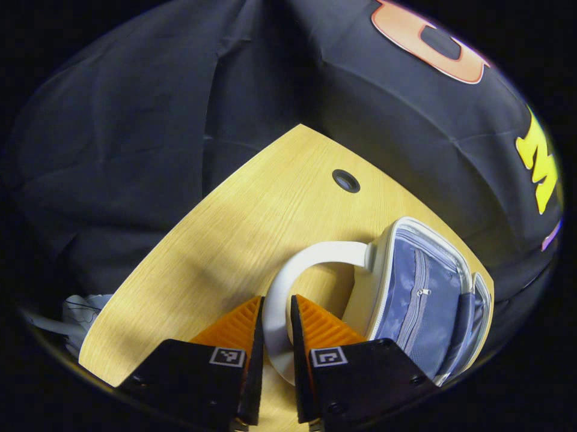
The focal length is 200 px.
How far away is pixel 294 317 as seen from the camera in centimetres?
10.2

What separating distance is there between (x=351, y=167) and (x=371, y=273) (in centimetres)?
23.9

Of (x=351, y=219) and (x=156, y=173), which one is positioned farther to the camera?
(x=156, y=173)

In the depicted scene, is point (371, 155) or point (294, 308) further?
point (371, 155)

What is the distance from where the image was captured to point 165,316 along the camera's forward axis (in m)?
0.095

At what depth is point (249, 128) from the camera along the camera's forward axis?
0.390 meters

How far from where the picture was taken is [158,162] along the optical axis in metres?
0.346

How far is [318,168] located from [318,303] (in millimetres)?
205

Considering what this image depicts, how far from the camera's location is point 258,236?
0.548 feet

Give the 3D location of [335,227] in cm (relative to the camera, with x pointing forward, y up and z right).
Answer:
(21.3, -1.5, 5.4)

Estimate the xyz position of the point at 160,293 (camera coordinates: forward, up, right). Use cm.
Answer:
(10.4, -6.3, -9.2)

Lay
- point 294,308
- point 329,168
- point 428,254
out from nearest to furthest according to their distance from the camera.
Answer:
point 294,308, point 428,254, point 329,168

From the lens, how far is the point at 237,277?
13.8 cm

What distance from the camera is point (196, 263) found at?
5.13 inches

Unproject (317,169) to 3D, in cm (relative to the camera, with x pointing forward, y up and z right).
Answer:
(26.4, 7.6, 4.1)

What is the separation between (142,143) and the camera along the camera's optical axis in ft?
0.920

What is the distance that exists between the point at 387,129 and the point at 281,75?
0.242 meters

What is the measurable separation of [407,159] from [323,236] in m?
0.297

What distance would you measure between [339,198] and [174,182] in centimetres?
39.9

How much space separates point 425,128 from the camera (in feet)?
0.856

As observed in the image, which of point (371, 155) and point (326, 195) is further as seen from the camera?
point (371, 155)

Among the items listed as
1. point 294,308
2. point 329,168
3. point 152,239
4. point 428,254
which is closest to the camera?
point 294,308
